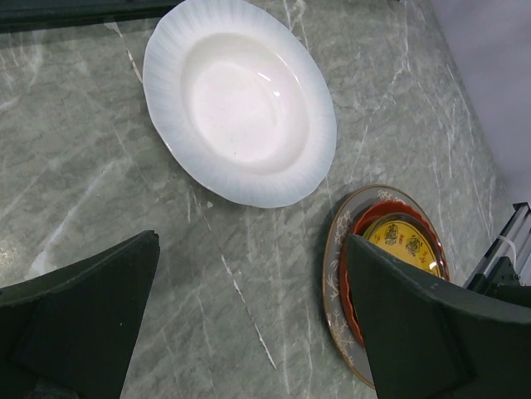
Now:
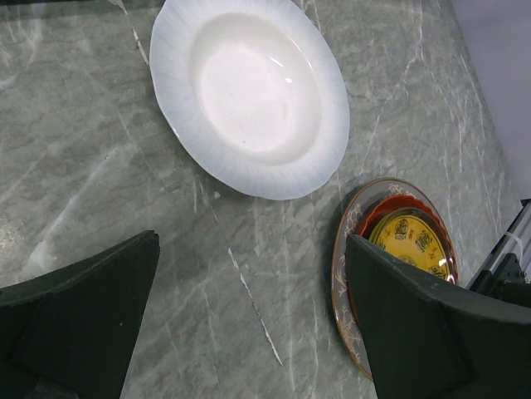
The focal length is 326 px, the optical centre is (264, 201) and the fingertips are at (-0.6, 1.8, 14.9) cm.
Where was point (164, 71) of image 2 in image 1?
[157, 89]
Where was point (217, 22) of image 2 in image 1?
[207, 42]
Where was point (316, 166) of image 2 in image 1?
[305, 175]
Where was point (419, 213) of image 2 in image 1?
[408, 218]
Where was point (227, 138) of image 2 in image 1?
[218, 150]
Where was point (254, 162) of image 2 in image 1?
[244, 172]
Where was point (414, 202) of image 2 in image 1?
[403, 208]
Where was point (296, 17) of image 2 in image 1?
[282, 35]
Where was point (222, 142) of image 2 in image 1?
[214, 154]
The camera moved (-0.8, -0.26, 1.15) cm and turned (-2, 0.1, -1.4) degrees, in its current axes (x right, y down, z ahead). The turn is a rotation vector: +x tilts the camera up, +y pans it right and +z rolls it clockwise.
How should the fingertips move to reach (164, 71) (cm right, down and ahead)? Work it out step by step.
Match in image 1: (157, 89)
Lens distortion: small
Without the rotation = (157, 89) rotated by (2, -0.1, 1.4) degrees = (158, 73)
Parallax in x = 158 - 164 = -6 px, too small to triangulate
Estimated depth ~ 21.0 cm
Right of the camera = (x - centre x) * depth / focal length = (164 - 264) * 21.0 / 326 = -6.4 cm
Down from the camera = (y - centre y) * depth / focal length = (71 - 201) * 21.0 / 326 = -8.4 cm
From the fingertips = (right, down, depth) - fingertips = (-6.4, -8.4, 21.0) - (-0.6, 1.8, 14.9) = (-5.8, -10.2, 6.1) cm
Would closing now pinch that exact spot? no
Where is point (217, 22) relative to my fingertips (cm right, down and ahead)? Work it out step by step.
Match in image 1: (207, 42)
Lens distortion: small
Without the rotation = (207, 42) rotated by (2, -0.1, 1.4) degrees = (209, 26)
Parallax in x = 209 - 217 = -8 px, too small to triangulate
Estimated depth ~ 24.9 cm
Right of the camera = (x - centre x) * depth / focal length = (217 - 264) * 24.9 / 326 = -3.6 cm
Down from the camera = (y - centre y) * depth / focal length = (22 - 201) * 24.9 / 326 = -13.7 cm
From the fingertips = (right, down, depth) - fingertips = (-3.6, -13.7, 24.9) - (-0.6, 1.8, 14.9) = (-3.0, -15.5, 10.0) cm
Would closing now pinch that exact spot? no
